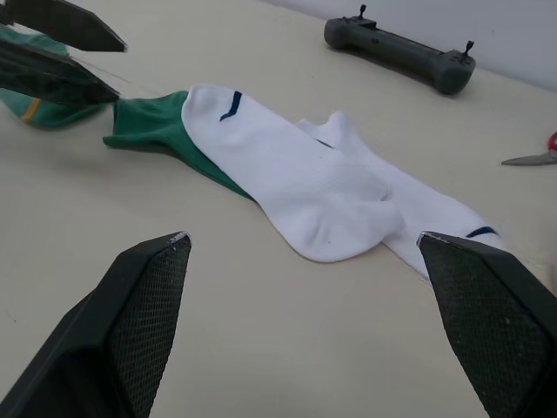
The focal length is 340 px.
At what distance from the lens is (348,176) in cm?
25.8

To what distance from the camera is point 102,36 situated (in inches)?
9.97

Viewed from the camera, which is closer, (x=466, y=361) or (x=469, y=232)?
(x=466, y=361)

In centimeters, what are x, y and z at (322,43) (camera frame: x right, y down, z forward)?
(6.6, -24.2, 50.8)

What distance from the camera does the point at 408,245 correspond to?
22.8 cm

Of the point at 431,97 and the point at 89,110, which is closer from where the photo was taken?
the point at 89,110

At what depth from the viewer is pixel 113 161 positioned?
0.826 ft

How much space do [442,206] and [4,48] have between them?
1.032ft

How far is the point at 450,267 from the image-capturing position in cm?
8.4

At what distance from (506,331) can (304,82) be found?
37.3 cm

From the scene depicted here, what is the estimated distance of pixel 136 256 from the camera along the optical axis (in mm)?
72

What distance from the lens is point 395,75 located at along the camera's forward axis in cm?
46.2

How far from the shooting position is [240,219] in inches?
9.05

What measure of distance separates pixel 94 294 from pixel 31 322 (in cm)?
13.4

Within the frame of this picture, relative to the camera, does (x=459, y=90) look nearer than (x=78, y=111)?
No

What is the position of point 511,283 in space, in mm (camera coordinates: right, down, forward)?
(46, 15, 66)

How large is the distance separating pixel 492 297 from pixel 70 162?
26.6 centimetres

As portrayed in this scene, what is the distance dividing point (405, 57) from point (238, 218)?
0.364 metres

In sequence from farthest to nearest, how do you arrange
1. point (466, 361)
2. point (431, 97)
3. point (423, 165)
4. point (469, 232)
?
point (431, 97), point (423, 165), point (469, 232), point (466, 361)

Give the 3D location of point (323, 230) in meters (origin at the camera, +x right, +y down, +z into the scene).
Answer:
(0.030, 0.017, 0.226)

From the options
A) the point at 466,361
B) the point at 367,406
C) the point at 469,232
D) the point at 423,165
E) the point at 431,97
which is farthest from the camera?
the point at 431,97

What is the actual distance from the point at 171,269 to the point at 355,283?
0.473 feet

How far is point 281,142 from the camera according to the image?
28.1 cm
